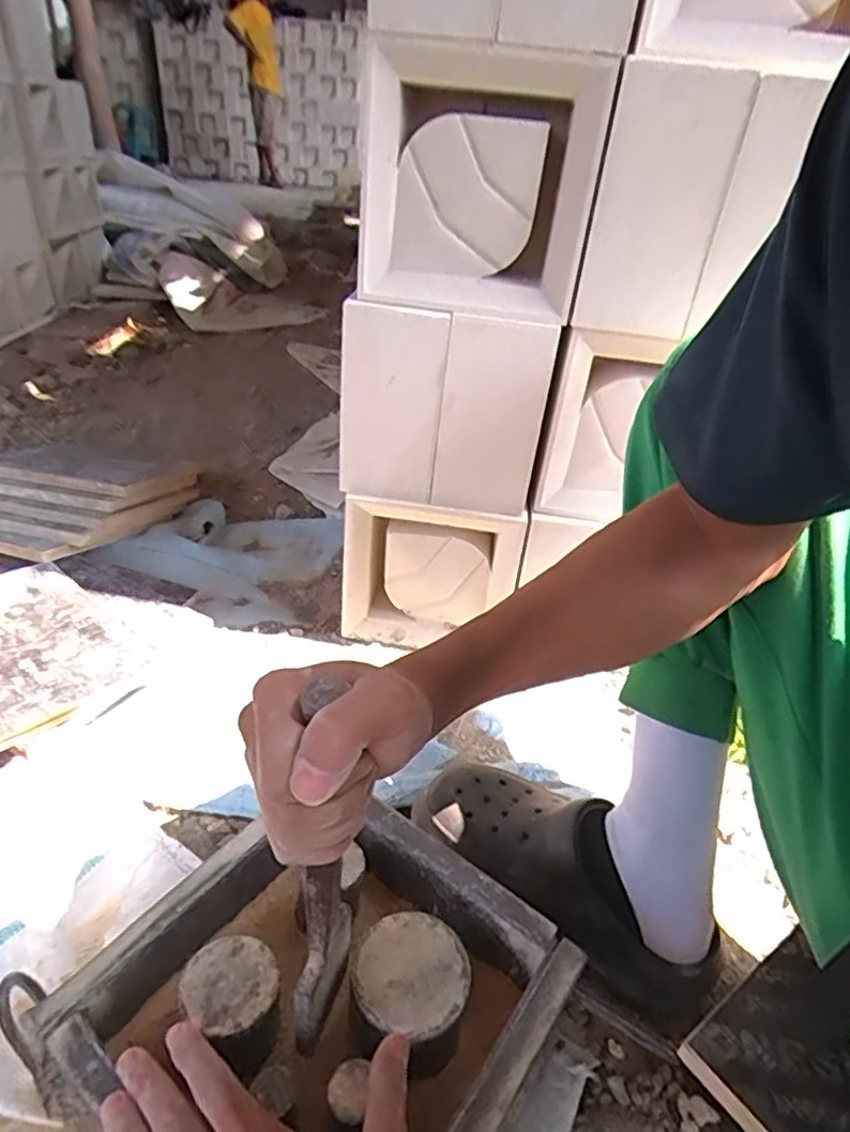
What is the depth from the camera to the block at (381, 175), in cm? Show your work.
Edges: (484, 44), (484, 315)
Physical size parallel to the image plane ~ 25.3 cm
Size in the image = 315 - 44 = 271 px
Focal length ~ 660 px
Distance from the camera = focal length * physical size / size in the image = 660 * 25.3 / 271 = 61.6 cm
